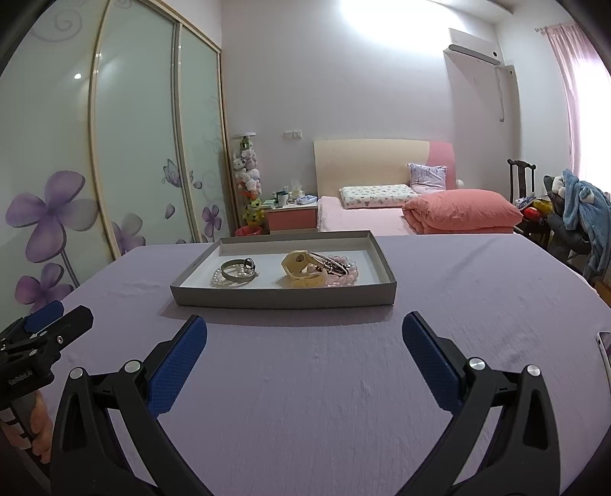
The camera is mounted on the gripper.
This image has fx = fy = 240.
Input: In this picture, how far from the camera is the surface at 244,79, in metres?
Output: roughly 1.930 m
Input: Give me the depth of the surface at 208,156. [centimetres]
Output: roughly 183.6 cm
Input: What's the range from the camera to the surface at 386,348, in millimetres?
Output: roughly 231 mm
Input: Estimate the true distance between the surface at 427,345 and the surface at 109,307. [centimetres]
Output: roughly 49.6 cm
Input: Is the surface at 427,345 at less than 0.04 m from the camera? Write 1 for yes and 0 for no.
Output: 0
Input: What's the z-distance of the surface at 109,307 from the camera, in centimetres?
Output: roughly 32.4 cm
